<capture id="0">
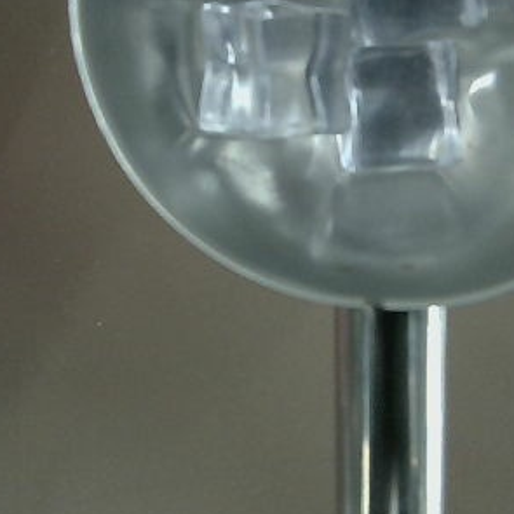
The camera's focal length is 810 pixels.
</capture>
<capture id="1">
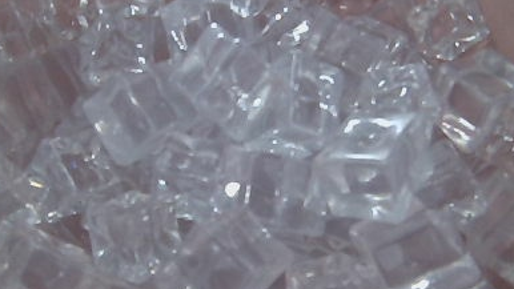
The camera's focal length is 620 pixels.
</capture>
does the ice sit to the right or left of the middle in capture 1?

left

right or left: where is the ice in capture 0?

right

